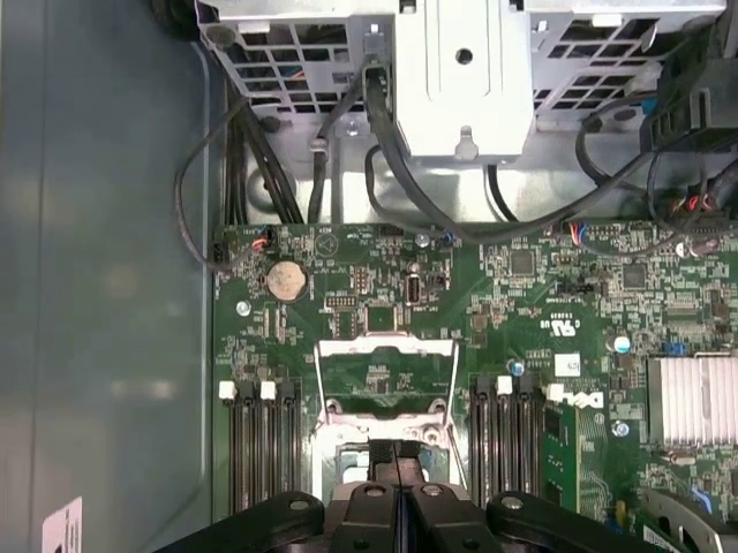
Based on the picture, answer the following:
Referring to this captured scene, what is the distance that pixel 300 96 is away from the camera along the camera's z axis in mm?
231

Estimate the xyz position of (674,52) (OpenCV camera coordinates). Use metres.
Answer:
(0.128, -0.095, 0.187)

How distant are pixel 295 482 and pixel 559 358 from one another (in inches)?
5.90

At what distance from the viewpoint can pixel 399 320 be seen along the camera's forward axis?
239 millimetres

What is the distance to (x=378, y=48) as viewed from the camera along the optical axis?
185mm

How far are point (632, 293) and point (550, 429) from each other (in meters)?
0.084

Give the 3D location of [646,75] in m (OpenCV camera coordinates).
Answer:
(0.129, -0.095, 0.209)

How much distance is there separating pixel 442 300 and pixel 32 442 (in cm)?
17.8

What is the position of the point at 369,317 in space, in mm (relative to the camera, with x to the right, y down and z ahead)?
(2, 19, 239)

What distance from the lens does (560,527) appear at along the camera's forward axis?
0.096 meters

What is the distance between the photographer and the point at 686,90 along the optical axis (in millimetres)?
170

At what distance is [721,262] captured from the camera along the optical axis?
236 mm

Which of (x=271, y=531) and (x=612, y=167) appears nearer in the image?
(x=271, y=531)

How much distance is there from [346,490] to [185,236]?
13.8 centimetres

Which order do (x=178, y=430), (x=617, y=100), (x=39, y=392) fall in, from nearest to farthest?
(x=39, y=392), (x=178, y=430), (x=617, y=100)

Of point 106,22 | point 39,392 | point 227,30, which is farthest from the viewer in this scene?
point 227,30

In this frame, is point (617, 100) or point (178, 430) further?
point (617, 100)

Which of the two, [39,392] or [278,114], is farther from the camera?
[278,114]

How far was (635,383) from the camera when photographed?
0.764 ft

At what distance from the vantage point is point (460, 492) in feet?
0.375

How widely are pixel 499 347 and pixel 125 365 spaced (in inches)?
6.77

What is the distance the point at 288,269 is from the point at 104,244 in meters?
0.101

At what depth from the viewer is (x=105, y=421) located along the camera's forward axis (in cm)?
14.7
